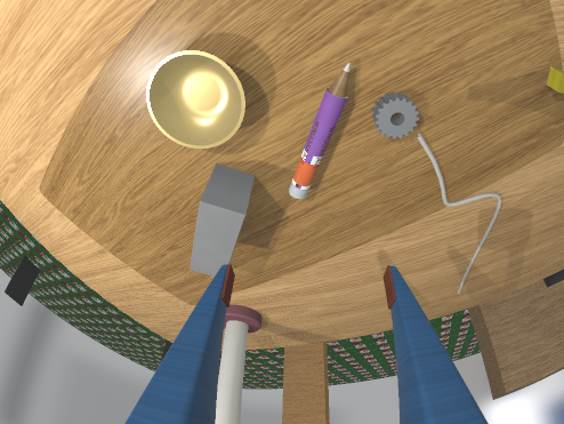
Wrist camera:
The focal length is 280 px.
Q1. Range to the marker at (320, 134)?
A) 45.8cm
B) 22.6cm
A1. B

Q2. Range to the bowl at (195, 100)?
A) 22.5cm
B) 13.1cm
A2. A

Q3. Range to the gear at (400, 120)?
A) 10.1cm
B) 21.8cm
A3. B

